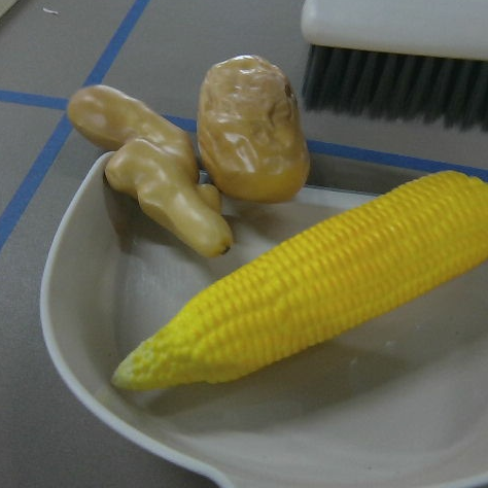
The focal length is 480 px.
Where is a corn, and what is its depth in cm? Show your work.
Pixel: (377, 255)
Edges: (298, 233), (343, 330)
Size in pixels = √((343 − 298)² + (330 − 233)²) = 107 px
Physical size ≈ 4.5 cm
Distance = focal length × physical size ÷ size in pixels = 480 × 4.5 ÷ 107 = 20.2 cm
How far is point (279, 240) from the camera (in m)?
0.257
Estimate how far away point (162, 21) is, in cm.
35.8
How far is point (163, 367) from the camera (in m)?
0.187
